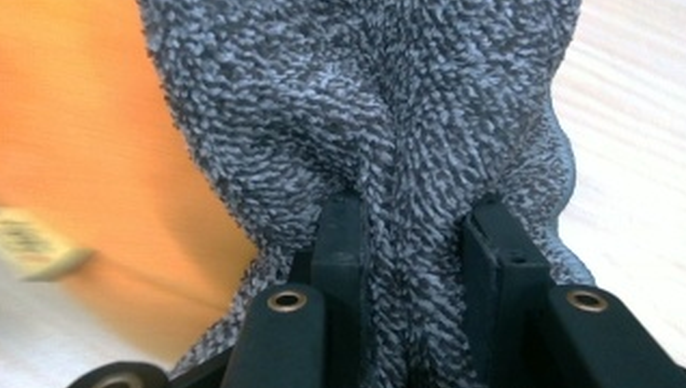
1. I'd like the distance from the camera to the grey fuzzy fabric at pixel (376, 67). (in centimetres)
9.3 centimetres.
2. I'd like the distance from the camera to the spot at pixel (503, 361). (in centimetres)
7.3 centimetres.
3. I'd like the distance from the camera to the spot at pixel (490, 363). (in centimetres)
7.3 centimetres.
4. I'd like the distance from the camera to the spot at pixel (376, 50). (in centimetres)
9.2 centimetres.
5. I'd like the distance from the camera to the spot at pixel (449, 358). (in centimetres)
8.1 centimetres.
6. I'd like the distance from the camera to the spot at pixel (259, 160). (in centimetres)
9.1 centimetres.
